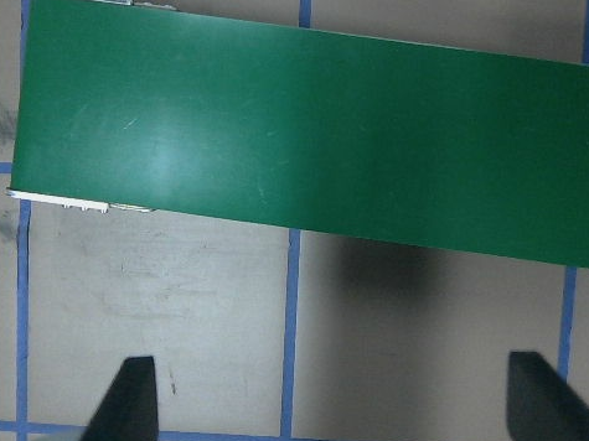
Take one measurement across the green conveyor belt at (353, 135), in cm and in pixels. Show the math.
Real span ~ 14.7 cm
Edges: (340, 233), (366, 38)
Span in pixels = sqrt((366 - 340)**2 + (233 - 38)**2) = 197 px
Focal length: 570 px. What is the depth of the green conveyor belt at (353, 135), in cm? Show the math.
Depth = focal length * real span / span in pixels = 570 * 14.7 / 197 = 42.5 cm
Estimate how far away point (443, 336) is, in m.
0.506
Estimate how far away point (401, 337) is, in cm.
50.7
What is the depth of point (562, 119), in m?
0.427
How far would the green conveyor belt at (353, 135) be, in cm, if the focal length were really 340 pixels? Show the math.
Depth = focal length * real span / span in pixels = 340 * 14.7 / 197 = 25.4 cm
